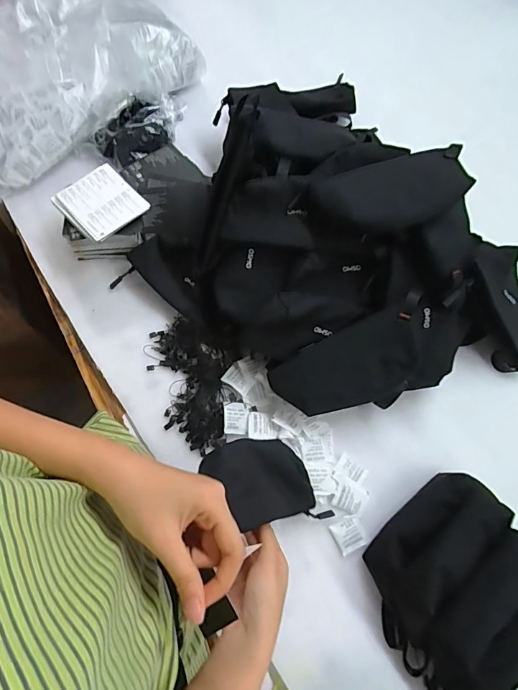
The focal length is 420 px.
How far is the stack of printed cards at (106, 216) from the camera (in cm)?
61.4
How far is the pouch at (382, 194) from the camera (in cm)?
52.5
